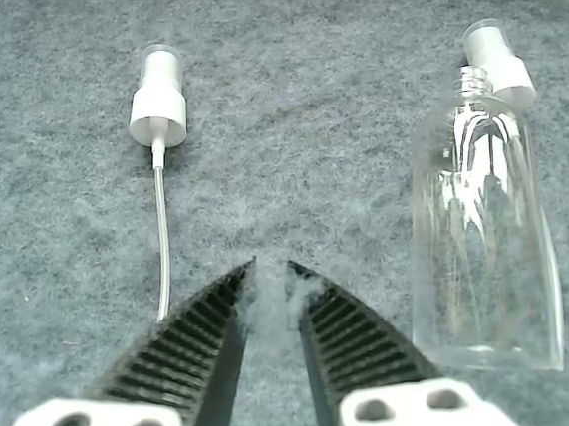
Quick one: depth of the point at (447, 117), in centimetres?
19.5 cm.
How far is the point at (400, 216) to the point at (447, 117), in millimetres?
50 mm.
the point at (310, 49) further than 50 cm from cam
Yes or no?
No.
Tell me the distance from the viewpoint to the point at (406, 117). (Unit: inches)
7.9 in.
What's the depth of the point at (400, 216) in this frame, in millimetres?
183 mm.
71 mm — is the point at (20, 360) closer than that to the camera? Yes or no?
No.
